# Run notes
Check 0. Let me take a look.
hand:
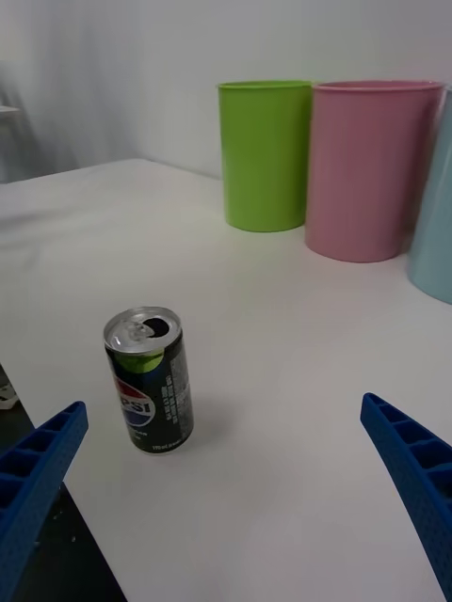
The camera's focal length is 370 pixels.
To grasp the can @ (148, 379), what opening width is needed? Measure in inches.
Around 1.9 in.
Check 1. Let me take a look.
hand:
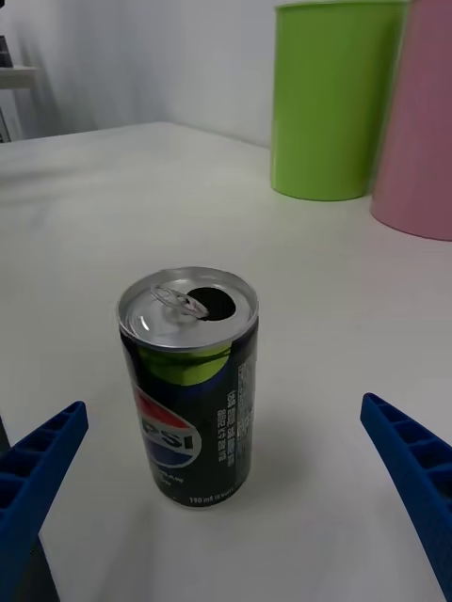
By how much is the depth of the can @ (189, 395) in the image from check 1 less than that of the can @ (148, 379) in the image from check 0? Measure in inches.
4.4 in.
